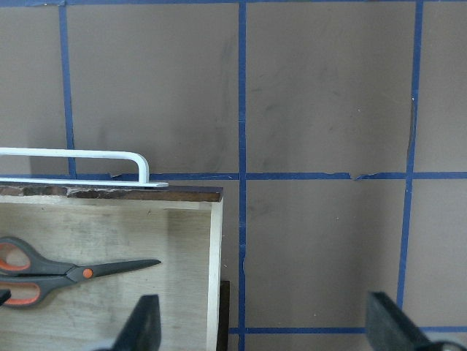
State the lateral offset of the handle at 12,151 with respect to the gripper tips. Use a full sentence.
To line the gripper up with the handle at 12,151, it needs to move 9.2 inches left.
In the direction the gripper is pointing, how far off is the handle at 12,151? Use a full sentence.
In the gripper's forward direction, the gap from the tips to the handle at 12,151 measures 7.1 inches.
Left or right: which way must the jaws travel to line up with the blade at 82,273? Use a full sentence.
To grasp the blade at 82,273, the jaws have to slide left.
whats the distance to the scissors from the gripper fingers
Use a full sentence.
Distance from the claw tips to the scissors is estimated at 11.9 inches.
